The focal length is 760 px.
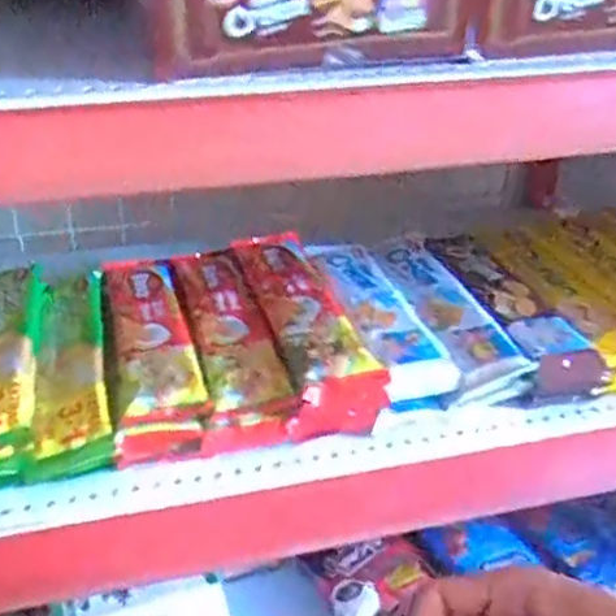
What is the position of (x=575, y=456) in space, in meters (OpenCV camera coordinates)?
(0.174, 0.097, 0.515)

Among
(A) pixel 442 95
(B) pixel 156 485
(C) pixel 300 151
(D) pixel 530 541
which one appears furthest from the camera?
(D) pixel 530 541

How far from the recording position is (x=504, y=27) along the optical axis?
39.3cm

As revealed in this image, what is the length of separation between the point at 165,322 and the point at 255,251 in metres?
0.11

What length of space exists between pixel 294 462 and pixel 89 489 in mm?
125

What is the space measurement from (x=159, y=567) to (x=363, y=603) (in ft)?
0.68

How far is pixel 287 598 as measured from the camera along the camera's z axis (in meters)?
0.62

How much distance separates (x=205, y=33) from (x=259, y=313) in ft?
0.78

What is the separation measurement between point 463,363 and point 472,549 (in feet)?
0.68

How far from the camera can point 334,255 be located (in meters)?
0.64

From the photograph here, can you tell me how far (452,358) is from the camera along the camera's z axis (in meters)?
0.52

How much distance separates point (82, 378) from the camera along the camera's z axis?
0.49 metres

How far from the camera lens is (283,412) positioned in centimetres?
48.1

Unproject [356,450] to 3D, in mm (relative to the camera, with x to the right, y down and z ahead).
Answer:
(31, 90, 494)

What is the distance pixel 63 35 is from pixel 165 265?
19.5 centimetres

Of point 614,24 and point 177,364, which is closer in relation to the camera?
point 614,24

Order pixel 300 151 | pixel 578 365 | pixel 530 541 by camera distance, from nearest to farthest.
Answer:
1. pixel 300 151
2. pixel 578 365
3. pixel 530 541

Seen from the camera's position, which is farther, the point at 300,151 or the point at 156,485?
the point at 156,485

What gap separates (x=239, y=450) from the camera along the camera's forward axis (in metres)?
0.48

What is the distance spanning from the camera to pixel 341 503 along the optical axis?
0.48 metres

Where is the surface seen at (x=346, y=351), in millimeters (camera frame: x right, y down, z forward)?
(24, 27, 491)

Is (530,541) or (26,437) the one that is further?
(530,541)

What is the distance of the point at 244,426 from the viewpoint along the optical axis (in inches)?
19.02
